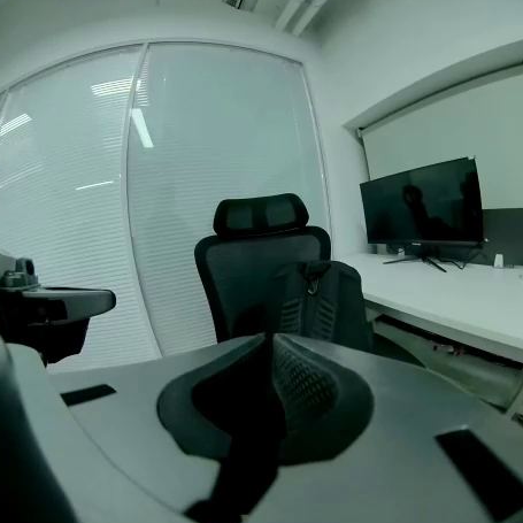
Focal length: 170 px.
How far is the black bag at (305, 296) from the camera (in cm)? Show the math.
True span ≈ 29.8 cm
Endpoints: (271, 289), (365, 309)
Apparent span = √((365 - 271)² + (309 - 289)²) = 96 px
Distance = focal length × true span / apparent span = 170 × 29.8 / 96 = 52.8 cm
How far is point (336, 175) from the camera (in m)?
1.19
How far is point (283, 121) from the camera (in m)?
1.04
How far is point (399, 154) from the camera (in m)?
0.99
